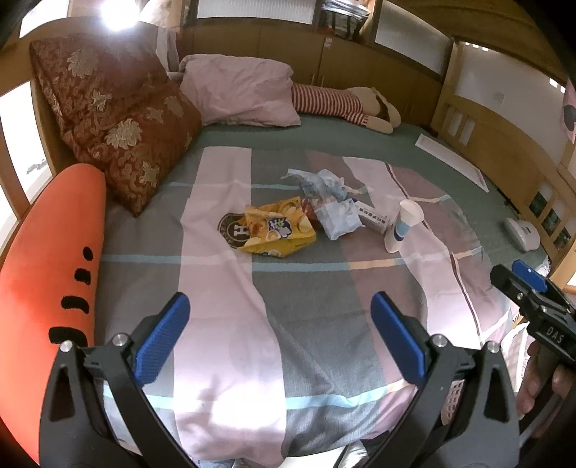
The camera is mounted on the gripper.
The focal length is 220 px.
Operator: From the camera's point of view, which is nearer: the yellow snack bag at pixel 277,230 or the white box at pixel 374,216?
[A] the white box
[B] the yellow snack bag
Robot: B
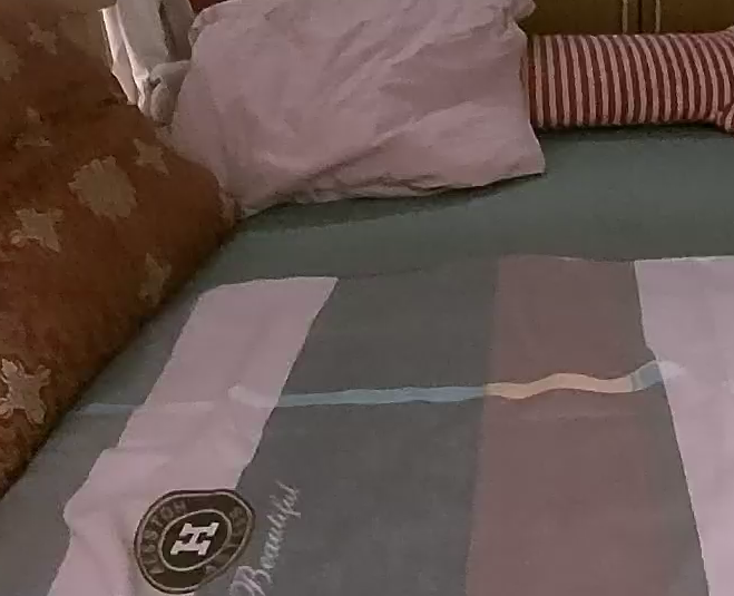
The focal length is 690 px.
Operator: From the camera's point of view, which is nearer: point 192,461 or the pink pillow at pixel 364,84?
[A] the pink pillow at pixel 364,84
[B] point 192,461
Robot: B
